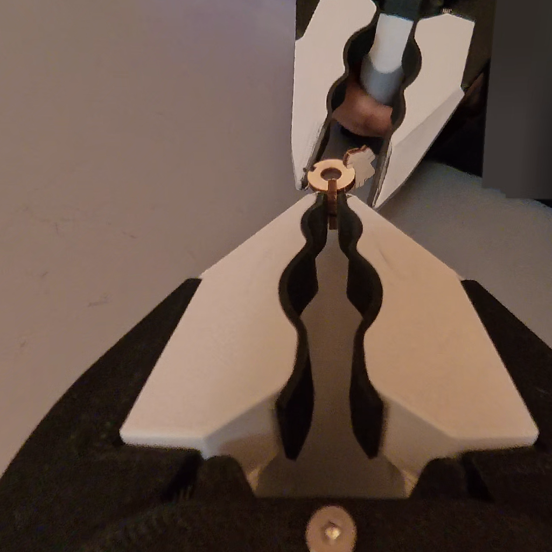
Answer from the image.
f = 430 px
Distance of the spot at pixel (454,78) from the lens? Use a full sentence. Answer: The range from the camera to the spot at pixel (454,78) is 6.4 in.
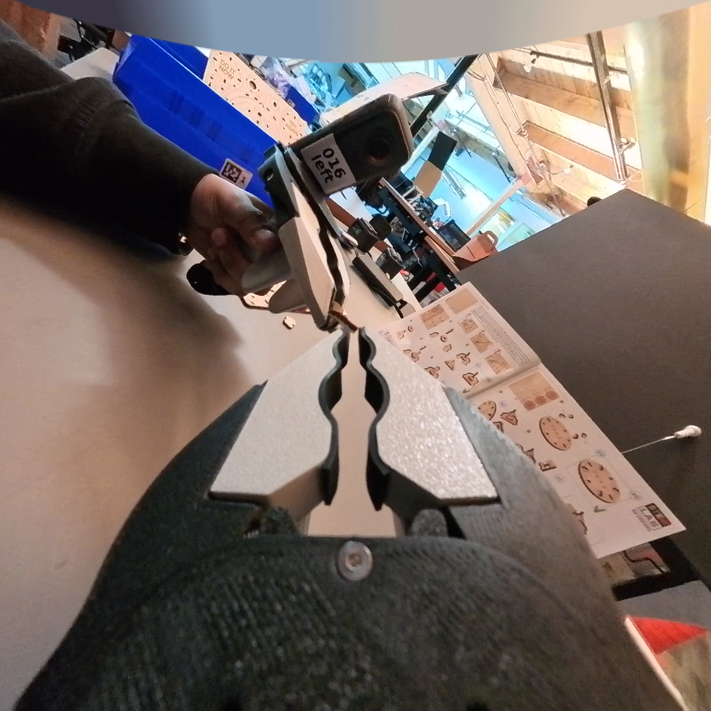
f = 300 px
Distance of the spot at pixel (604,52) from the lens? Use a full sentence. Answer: The range from the camera to the spot at pixel (604,52) is 126.5 in.
